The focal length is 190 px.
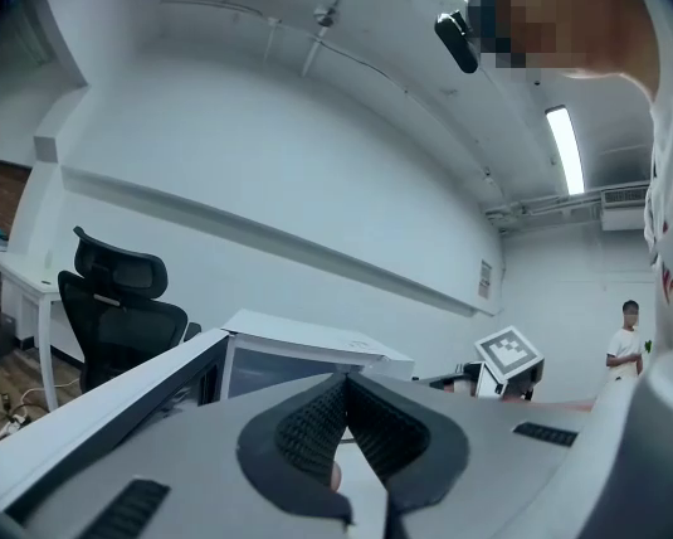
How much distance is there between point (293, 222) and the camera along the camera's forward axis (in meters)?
1.362

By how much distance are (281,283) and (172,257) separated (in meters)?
0.826

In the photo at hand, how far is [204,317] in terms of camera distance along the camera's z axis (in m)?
1.187

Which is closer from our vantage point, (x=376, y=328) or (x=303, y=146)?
(x=303, y=146)

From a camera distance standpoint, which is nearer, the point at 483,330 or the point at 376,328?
the point at 376,328

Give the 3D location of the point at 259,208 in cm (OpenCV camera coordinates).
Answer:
(-53.9, -43.3, 126.6)

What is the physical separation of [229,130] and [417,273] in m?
2.085

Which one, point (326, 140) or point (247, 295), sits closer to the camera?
point (247, 295)

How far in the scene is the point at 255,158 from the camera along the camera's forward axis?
126.2 centimetres

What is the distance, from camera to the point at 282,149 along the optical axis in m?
1.347

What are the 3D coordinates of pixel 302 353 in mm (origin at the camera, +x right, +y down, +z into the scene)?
(-69, 167, 354)

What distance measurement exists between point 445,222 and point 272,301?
84.28 inches

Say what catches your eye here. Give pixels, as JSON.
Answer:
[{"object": "person", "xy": [627, 336]}]

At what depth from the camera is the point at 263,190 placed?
1.281 meters

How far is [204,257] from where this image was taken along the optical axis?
1217 mm

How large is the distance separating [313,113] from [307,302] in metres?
1.685

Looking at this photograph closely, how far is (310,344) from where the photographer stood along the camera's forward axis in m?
0.366

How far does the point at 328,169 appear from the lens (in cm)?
150.2
